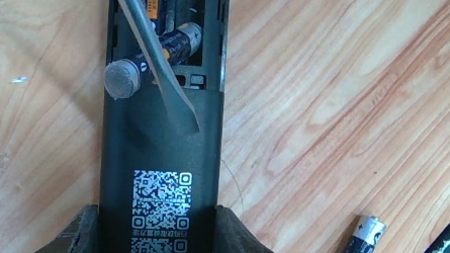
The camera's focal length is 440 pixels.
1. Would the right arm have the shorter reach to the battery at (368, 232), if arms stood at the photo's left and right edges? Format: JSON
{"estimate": "yes"}
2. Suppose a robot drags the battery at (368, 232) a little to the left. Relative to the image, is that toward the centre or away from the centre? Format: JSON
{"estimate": "toward the centre"}
